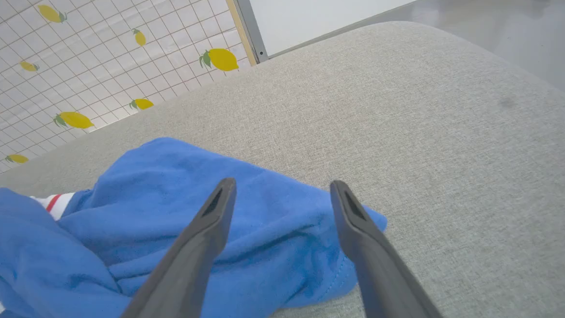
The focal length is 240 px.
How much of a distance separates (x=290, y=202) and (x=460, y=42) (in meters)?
0.314

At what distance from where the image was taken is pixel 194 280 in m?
0.065

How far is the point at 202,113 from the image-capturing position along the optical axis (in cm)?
30.8

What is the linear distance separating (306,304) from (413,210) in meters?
0.099

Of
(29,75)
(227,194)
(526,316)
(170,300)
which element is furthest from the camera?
(29,75)

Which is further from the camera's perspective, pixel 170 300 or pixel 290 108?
pixel 290 108

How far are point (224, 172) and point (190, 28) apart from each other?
0.700m

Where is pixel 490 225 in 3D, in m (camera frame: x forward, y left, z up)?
(0.157, -0.137, -0.044)

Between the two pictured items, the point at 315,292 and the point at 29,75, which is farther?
the point at 29,75

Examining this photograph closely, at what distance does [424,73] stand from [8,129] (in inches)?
49.78

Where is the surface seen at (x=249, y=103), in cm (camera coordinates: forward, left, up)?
(29.4, 4.1, 6.8)

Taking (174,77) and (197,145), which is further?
(174,77)

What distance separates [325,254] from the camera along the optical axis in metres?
0.143

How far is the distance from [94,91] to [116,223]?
0.836 meters

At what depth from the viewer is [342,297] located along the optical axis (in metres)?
0.143

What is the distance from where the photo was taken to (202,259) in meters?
0.071

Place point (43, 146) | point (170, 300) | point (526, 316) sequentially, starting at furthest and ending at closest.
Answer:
point (43, 146)
point (526, 316)
point (170, 300)

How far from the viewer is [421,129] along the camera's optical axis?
0.711 feet

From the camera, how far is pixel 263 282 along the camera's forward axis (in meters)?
0.129

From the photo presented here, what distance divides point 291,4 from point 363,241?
104.0cm

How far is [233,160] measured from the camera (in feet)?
0.698

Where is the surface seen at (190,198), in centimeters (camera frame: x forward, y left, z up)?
(20.3, 7.9, -3.4)

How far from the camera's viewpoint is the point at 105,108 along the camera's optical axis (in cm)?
83.0
